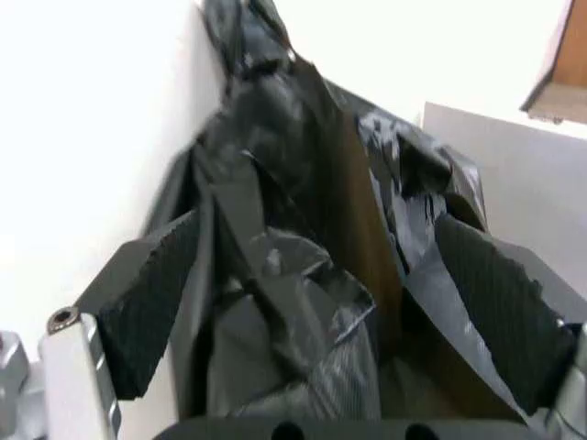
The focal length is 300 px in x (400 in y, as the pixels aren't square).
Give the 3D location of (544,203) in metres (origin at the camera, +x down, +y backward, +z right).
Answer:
(-0.020, -0.457, 0.384)

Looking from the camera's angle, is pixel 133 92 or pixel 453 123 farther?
pixel 453 123

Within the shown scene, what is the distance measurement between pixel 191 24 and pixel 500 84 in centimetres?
66.0

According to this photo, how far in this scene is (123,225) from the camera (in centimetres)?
20.6

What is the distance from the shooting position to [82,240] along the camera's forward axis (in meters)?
0.191

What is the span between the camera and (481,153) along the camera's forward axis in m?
0.496

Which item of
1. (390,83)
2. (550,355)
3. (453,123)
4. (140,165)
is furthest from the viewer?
(453,123)

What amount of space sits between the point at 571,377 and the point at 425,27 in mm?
393

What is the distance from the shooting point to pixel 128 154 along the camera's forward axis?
19.6 centimetres

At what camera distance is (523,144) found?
0.448m

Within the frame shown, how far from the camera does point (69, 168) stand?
0.580 ft

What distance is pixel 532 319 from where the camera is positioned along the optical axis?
0.250ft

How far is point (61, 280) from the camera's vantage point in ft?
0.621

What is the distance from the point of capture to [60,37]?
159 millimetres

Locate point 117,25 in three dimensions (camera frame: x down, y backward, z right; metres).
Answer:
(-0.087, -0.174, -0.104)

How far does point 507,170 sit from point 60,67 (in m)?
0.566

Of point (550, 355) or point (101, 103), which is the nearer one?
point (550, 355)

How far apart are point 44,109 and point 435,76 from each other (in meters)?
0.447

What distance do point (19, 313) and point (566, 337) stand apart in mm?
256

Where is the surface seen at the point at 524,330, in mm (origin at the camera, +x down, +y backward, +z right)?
(22, -78, 60)

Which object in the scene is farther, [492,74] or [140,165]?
[492,74]

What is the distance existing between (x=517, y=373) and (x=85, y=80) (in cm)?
22.2

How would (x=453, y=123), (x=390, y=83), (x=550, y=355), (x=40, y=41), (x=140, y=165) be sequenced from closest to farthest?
(x=550, y=355) < (x=40, y=41) < (x=140, y=165) < (x=390, y=83) < (x=453, y=123)
